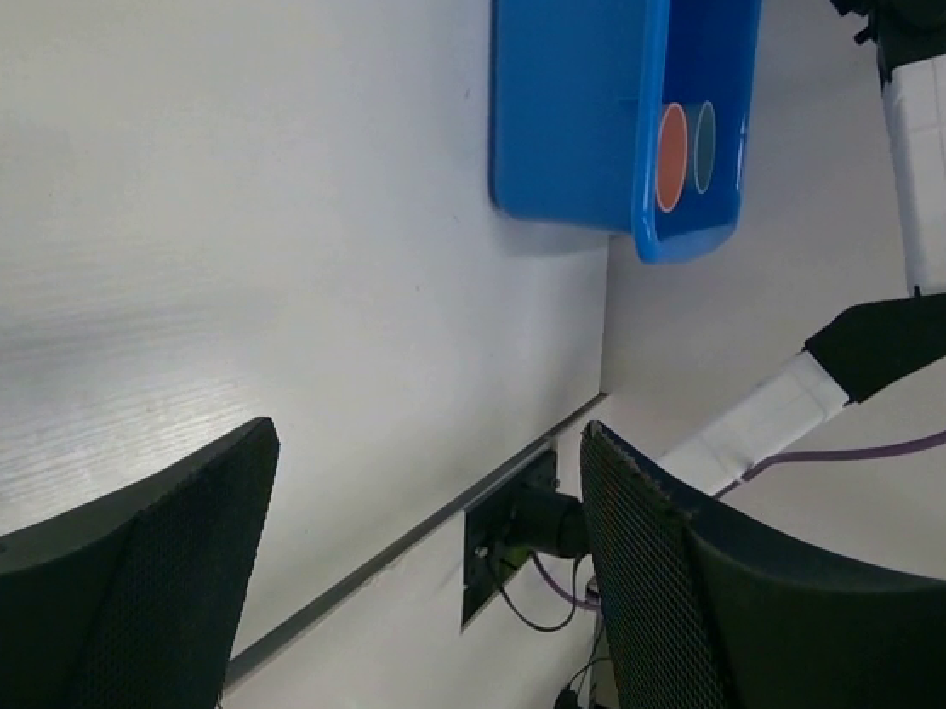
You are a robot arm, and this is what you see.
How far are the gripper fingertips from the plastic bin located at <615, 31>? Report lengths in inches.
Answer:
16.3 in
